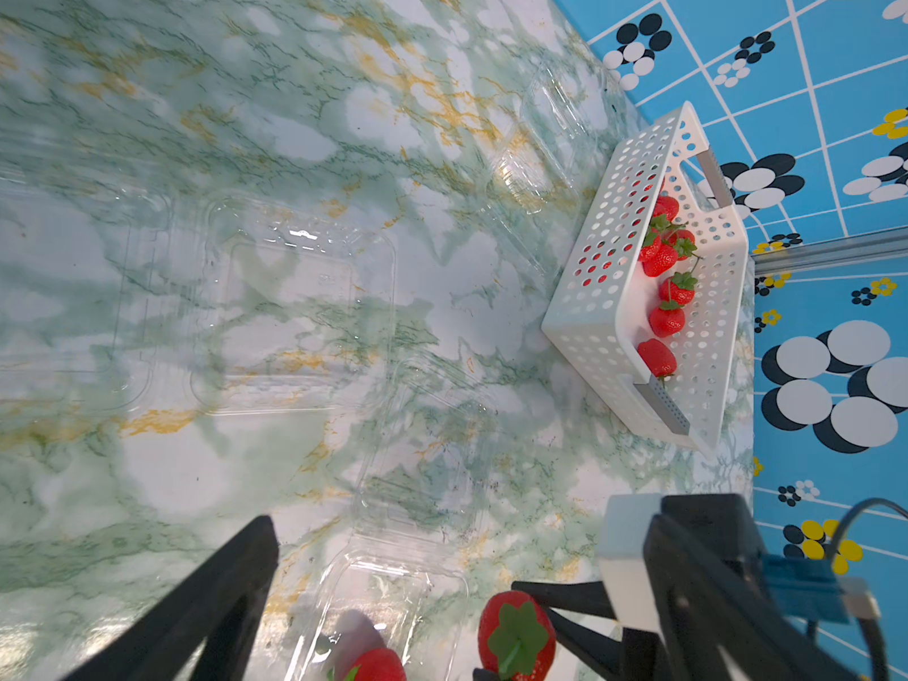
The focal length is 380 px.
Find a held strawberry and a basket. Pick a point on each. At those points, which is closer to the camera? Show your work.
Held strawberry: pixel (516, 642), depth ≈ 18.2 cm
Basket: pixel (592, 307), depth ≈ 31.5 cm
Comparison: 18.2 < 31.5
Answer: held strawberry
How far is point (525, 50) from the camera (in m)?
0.376
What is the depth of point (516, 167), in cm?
35.4
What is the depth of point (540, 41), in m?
0.392
